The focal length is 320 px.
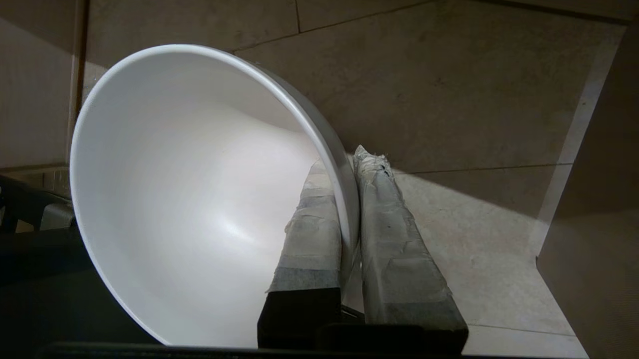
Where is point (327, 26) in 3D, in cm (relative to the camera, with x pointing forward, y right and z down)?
(70.3, 1.3, -34.0)

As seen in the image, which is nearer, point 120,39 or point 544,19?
point 544,19

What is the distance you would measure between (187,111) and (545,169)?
652mm

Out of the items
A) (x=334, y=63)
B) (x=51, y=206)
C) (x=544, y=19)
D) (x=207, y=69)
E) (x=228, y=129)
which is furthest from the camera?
(x=334, y=63)

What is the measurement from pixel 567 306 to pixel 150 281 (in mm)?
509

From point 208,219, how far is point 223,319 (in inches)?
1.96

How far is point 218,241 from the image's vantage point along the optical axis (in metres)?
0.167

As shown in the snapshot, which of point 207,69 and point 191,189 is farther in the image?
point 191,189

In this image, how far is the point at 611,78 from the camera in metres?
0.486

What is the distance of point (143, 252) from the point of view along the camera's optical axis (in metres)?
0.150

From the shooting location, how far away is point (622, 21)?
0.516m

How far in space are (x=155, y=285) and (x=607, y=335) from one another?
1.418 ft

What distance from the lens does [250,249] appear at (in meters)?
0.167

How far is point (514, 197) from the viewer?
2.020 ft

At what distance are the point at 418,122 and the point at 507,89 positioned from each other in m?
0.171

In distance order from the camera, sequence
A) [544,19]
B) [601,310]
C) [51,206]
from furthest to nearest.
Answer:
1. [544,19]
2. [51,206]
3. [601,310]

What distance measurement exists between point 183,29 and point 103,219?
0.858m

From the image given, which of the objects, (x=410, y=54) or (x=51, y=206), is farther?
(x=410, y=54)

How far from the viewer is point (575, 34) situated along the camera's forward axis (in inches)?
21.46

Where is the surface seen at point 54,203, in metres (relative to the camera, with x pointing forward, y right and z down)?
(0.452, -0.379, 0.032)

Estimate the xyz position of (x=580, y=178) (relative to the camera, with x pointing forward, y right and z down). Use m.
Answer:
(0.498, 0.407, -0.003)

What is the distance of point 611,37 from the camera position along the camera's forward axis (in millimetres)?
528

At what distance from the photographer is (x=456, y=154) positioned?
2.114ft
